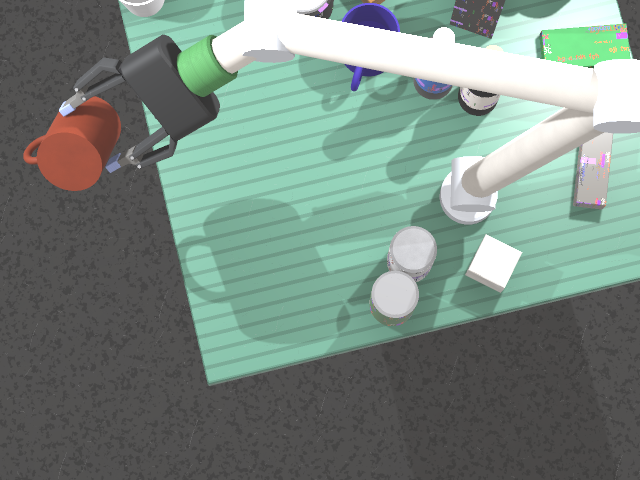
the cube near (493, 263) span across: 0.06 m
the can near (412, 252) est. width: 0.06 m
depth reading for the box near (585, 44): 2.47 m
